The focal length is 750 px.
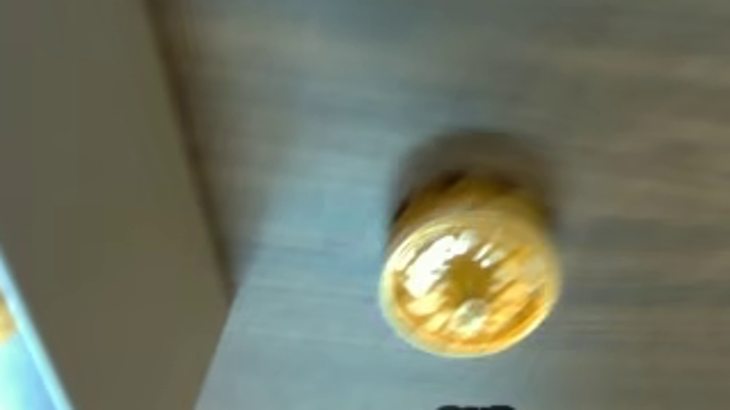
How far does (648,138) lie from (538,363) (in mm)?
92

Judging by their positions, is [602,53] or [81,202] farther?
[602,53]

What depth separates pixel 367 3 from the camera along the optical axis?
196mm

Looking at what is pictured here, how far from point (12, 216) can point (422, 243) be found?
0.10 meters

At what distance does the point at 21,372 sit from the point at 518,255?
0.12 meters

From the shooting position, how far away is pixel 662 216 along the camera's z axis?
222mm

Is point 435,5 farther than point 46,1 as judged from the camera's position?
Yes

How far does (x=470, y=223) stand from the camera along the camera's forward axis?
0.20 m

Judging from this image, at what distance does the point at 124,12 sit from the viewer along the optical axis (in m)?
0.19

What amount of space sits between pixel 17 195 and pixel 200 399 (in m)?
0.15

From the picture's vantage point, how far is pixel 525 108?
20.7cm

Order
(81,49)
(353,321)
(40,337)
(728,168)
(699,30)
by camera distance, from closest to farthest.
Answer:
(40,337) → (81,49) → (699,30) → (728,168) → (353,321)

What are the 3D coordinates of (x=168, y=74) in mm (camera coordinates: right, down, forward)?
(-53, -36, 212)

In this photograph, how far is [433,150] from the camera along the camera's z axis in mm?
217

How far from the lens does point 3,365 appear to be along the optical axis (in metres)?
0.16

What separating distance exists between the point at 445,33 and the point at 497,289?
7.4 cm

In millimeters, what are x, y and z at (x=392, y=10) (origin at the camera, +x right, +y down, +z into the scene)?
(8, -52, 196)

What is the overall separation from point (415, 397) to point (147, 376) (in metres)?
0.11

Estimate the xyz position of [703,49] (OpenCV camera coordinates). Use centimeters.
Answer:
(9.3, -4.3, 19.2)

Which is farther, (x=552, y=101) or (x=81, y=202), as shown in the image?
(x=552, y=101)

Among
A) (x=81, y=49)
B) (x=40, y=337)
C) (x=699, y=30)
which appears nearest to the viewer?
(x=40, y=337)

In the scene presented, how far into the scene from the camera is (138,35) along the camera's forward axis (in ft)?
0.65

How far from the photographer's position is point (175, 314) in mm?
208
